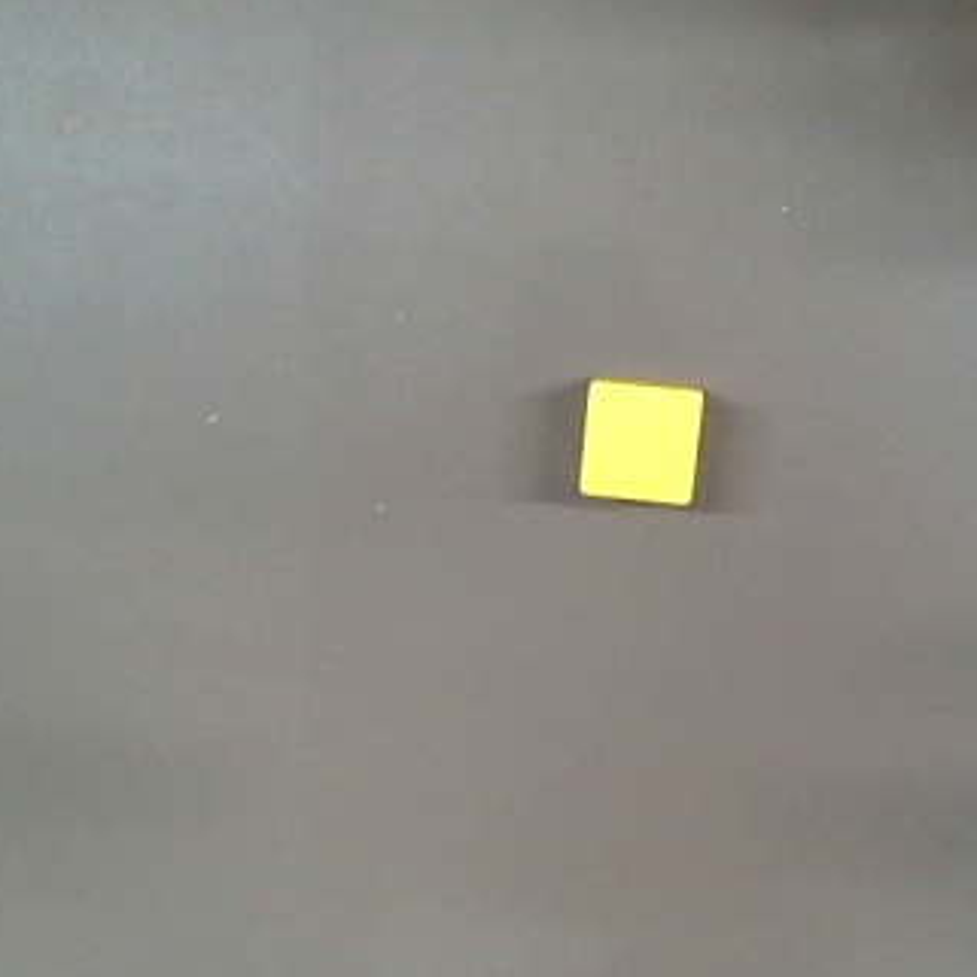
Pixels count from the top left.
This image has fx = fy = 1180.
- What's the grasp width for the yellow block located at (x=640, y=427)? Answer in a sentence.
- The yellow block located at (x=640, y=427) is roughly 4.8 centimeters across.
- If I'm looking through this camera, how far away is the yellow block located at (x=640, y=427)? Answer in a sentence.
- The yellow block located at (x=640, y=427) is at a depth of 50.7 centimeters.
